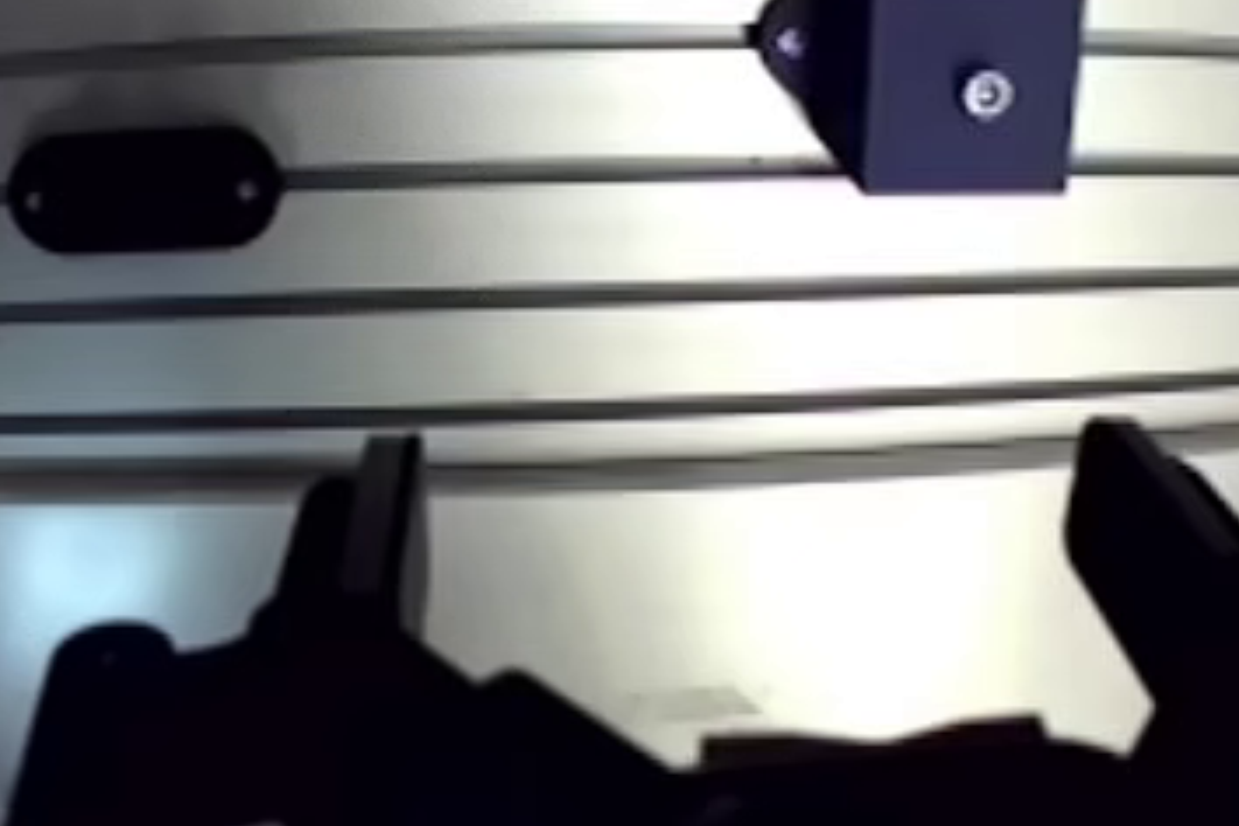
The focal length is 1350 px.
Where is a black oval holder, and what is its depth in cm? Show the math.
Position in the image: (141, 187)
Edges: (144, 129), (149, 248)
Size in pixels = sqrt((149 - 144)^2 + (248 - 129)^2) = 119 px
Real size ≈ 4.3 cm
Distance from the camera = focal length * real size / size in pixels = 1350 * 4.3 / 119 = 48.8 cm
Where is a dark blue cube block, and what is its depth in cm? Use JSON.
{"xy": [953, 57], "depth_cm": 40.6}
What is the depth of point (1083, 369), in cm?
53.5
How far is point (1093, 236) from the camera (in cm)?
51.0
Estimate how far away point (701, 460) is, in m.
0.55
